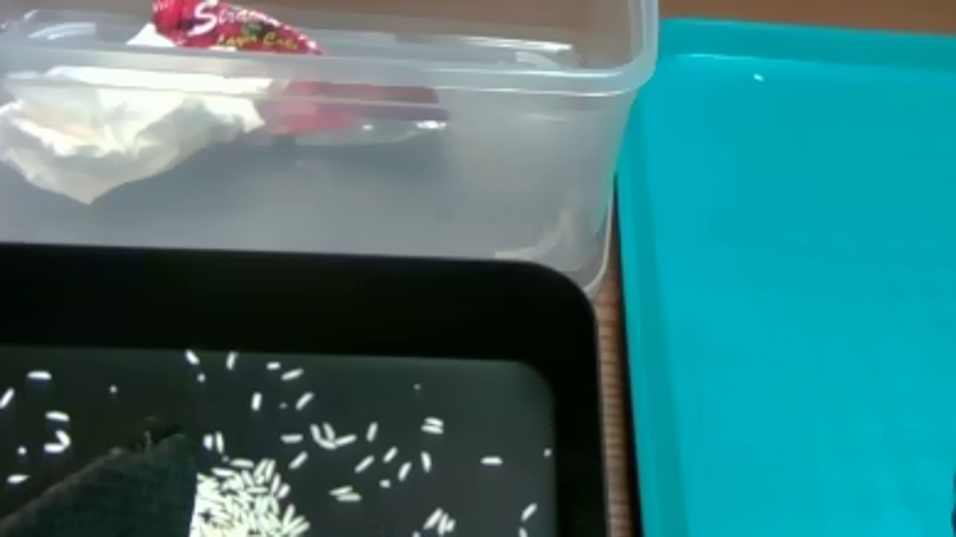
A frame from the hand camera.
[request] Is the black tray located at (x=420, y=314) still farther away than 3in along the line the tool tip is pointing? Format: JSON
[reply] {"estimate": true}
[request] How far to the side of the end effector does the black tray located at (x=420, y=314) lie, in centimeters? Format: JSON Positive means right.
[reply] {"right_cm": -5.2}
